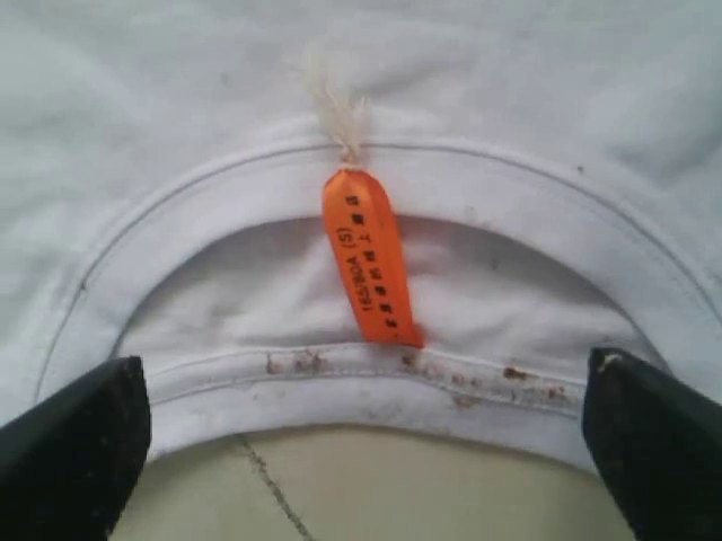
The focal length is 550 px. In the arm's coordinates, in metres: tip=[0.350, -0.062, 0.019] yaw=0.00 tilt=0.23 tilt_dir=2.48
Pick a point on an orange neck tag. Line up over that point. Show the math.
Orange neck tag: at (359, 220)
Going straight down, the gripper lands at: (386, 339)
Gap right in the picture ≈ -0.007 m
Gap up in the picture ≈ 0.033 m
Picture right, in the arm's axes = (cos(yaw), sin(yaw)) = (cos(0.00), sin(0.00)) = (1.000, 0.000)
Picture up, in the arm's axes = (-sin(yaw), cos(yaw)) = (0.000, 1.000)
Move = gap right × picture right + gap up × picture up = -0.007 × (1.000, 0.000) + 0.033 × (0.000, 1.000) = (-0.007, 0.033) m
Goal = tip + move = (0.350, -0.062) + (-0.007, 0.033) = (0.343, -0.029) m
Distance to move = √((-0.007)² + 0.033²) = 0.034 m
Already lined up (within 0.02 m)? 0.034 ≥ 0.02, so no
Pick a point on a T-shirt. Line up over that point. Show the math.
T-shirt: at (545, 134)
Going straight down, the gripper lands at: (386, 339)
Gap right in the picture ≈ 0.037 m
Gap up in the picture ≈ 0.054 m
Picture right, in the arm's axes = (cos(yaw), sin(yaw)) = (cos(0.00), sin(0.00)) = (1.000, 0.000)
Picture up, in the arm's axes = (-sin(yaw), cos(yaw)) = (0.000, 1.000)
Move = gap right × picture right + gap up × picture up = 0.037 × (1.000, 0.000) + 0.054 × (0.000, 1.000) = (0.037, 0.054) m
Goal = tip + move = (0.350, -0.062) + (0.037, 0.054) = (0.387, -0.008) m
Distance to move = √(0.037² + 0.054²) = 0.065 m
Already lined up (within 0.02 m)? 0.065 ≥ 0.02, so no
